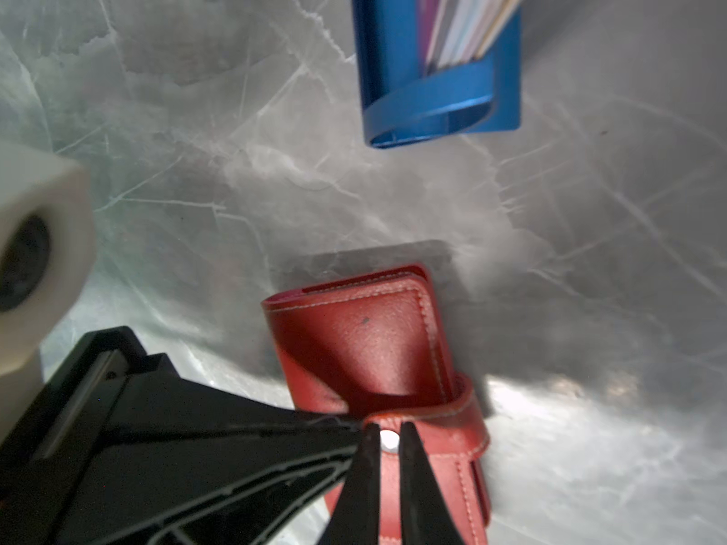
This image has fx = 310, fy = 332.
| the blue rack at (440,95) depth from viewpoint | 52 mm |
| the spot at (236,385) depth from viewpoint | 182 mm |
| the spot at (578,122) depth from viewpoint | 79 mm |
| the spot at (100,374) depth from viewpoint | 115 mm |
